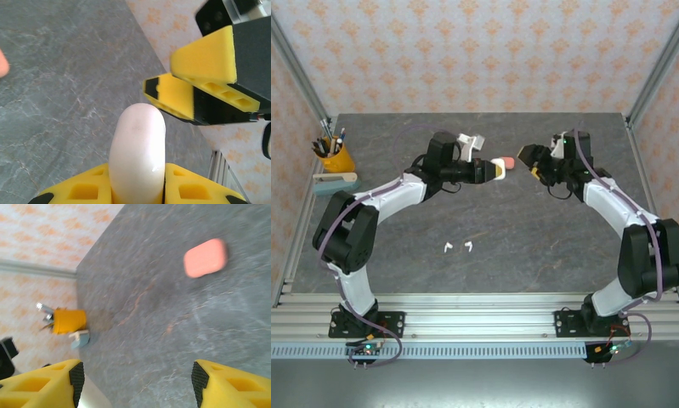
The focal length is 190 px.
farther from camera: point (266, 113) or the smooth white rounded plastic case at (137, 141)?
Point (266, 113)
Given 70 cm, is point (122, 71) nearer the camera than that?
Yes
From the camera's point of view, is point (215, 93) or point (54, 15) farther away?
Point (54, 15)
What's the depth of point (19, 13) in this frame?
28.2 cm
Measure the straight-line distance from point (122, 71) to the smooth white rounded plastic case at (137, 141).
36.9 cm
